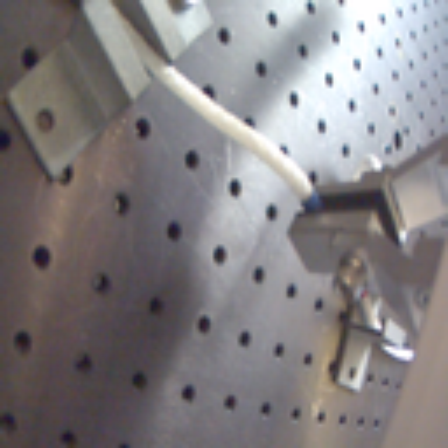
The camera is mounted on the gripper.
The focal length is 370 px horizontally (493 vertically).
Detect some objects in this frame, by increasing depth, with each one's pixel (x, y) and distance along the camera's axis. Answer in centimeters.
- metal bracket: [85, 82], 12.2 cm
- white cable: [222, 120], 12.7 cm

